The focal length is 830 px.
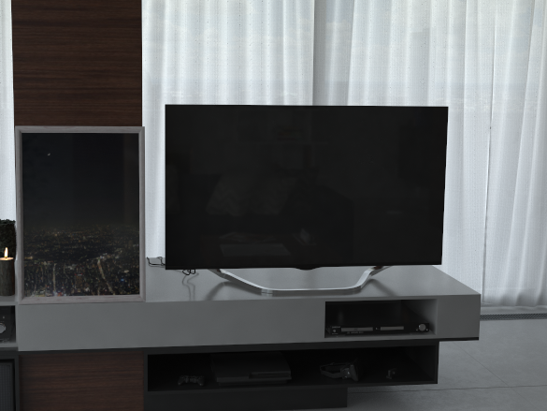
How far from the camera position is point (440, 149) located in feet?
12.0

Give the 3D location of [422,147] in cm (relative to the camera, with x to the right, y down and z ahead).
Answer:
(65, -25, 363)

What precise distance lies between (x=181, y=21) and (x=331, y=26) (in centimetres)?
88

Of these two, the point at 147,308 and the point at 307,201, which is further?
the point at 307,201

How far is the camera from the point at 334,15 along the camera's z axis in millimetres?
4857

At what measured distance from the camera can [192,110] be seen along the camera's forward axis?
3.44 m

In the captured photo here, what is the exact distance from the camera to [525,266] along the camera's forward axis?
17.3 feet

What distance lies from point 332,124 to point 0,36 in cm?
209

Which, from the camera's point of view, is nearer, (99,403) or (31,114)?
(31,114)

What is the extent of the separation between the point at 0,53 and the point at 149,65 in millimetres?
825

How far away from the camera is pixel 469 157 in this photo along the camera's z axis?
16.7ft

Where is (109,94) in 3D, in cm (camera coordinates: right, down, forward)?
(-64, -44, 322)

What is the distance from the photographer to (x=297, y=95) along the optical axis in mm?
4865

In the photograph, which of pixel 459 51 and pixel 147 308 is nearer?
pixel 147 308

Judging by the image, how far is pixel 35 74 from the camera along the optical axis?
316 centimetres

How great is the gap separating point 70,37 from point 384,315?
1.77m

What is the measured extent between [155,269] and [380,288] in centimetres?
106

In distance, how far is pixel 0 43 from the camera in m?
4.50

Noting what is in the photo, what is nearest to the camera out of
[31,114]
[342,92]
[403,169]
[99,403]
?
[31,114]

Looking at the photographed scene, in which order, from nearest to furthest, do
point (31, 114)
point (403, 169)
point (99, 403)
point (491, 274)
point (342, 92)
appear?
point (31, 114) < point (99, 403) < point (403, 169) < point (342, 92) < point (491, 274)

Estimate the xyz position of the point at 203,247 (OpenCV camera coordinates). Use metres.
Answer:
(-0.30, 0.18, 3.53)

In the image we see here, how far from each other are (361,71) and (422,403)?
6.76 feet

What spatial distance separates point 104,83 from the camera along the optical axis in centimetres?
321
